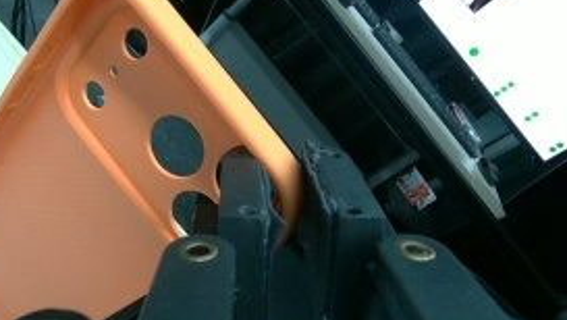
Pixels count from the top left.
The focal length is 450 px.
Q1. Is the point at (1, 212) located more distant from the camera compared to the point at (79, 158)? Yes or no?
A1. yes

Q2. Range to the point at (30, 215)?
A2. 15.2 centimeters, roughly.

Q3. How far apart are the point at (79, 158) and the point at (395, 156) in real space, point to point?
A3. Estimated: 144.0 centimeters.

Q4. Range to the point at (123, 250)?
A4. Around 14.2 centimeters.

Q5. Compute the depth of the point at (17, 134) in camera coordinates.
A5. I'd say 13.9 centimeters.

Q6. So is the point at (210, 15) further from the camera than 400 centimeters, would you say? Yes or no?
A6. no

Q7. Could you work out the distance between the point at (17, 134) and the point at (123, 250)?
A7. Straight line: 5.1 centimeters.

